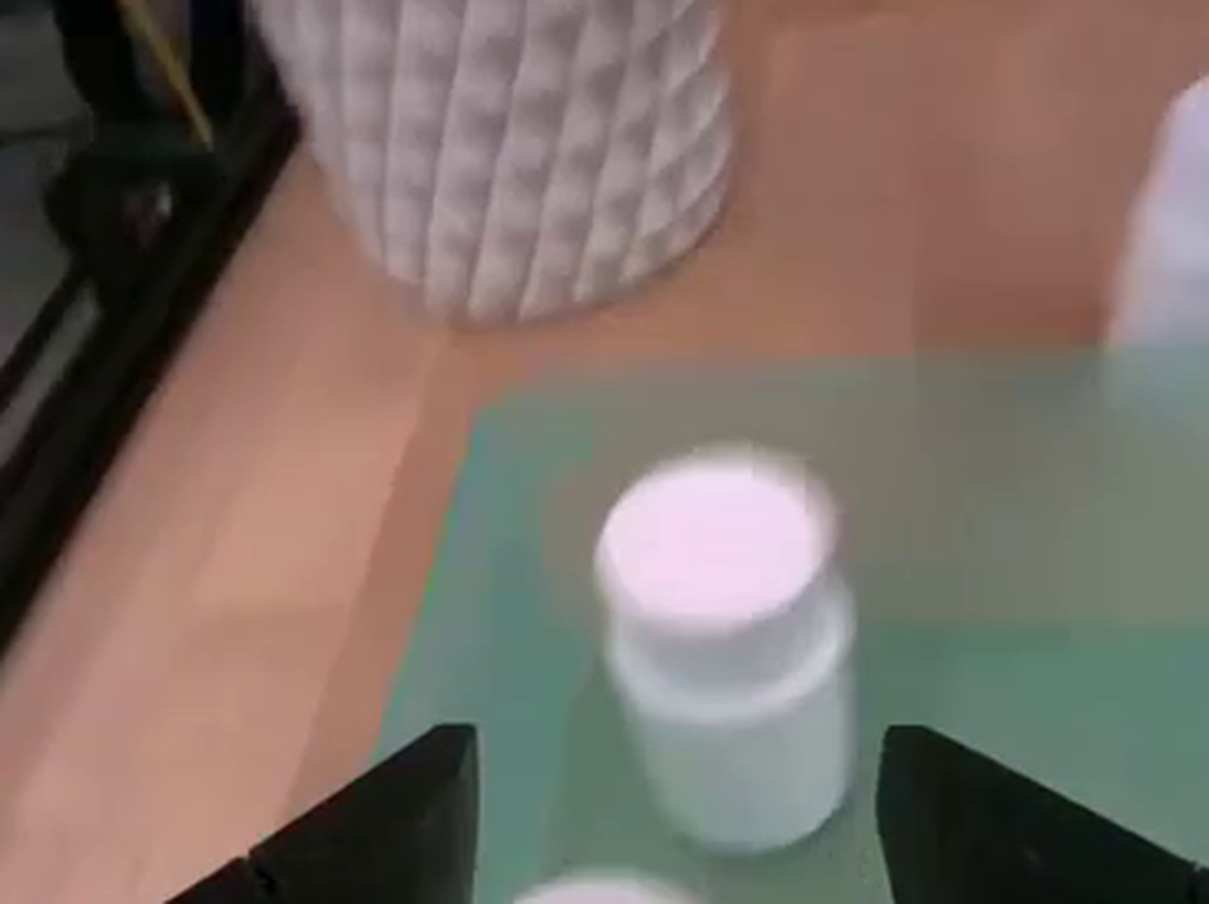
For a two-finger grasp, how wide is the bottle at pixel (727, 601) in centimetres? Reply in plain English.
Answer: Maybe 4.0 centimetres.
